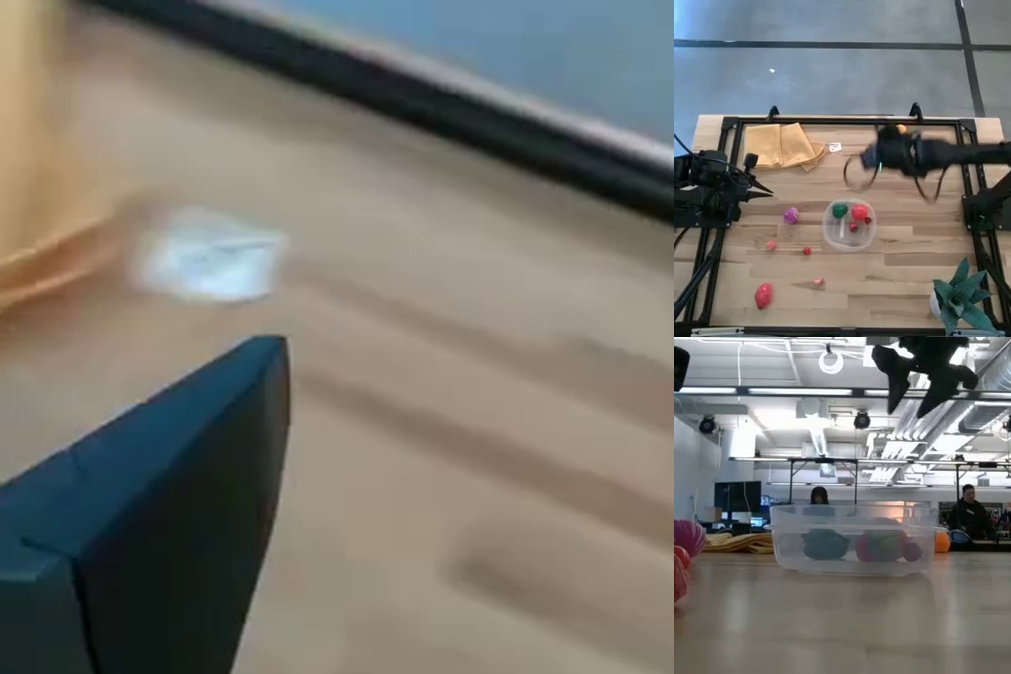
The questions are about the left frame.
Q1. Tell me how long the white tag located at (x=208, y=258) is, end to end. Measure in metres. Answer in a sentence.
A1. Physically, the white tag located at (x=208, y=258) is about 0.061m in length.

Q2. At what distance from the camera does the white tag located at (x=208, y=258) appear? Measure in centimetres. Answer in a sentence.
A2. From where the picture was taken, the white tag located at (x=208, y=258) is about 39.2cm away.

